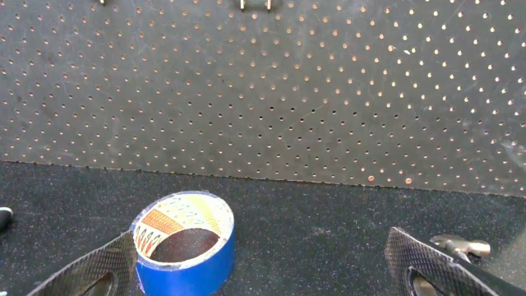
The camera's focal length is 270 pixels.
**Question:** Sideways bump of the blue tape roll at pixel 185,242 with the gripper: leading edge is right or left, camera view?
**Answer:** left

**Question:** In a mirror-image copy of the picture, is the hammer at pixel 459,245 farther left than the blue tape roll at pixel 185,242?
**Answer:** yes

